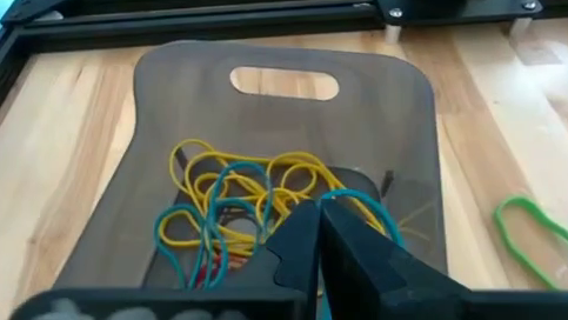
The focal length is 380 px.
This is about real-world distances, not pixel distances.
distance from the point at [240, 201] to the point at [368, 288] is roughly 154 mm
Checking the point at [448, 108] against the point at [448, 32], the farther from the camera turns out to be the point at [448, 32].
When the point at [368, 288] and the point at [114, 235] are compared by camera distance, the farther is the point at [114, 235].
Of the two, the point at [240, 201] and the point at [318, 87], the farther is the point at [318, 87].
The distance of the point at [448, 108] from the point at [448, 32] is about 91 mm.
From the lens, the point at [514, 125] is about 252 mm away.
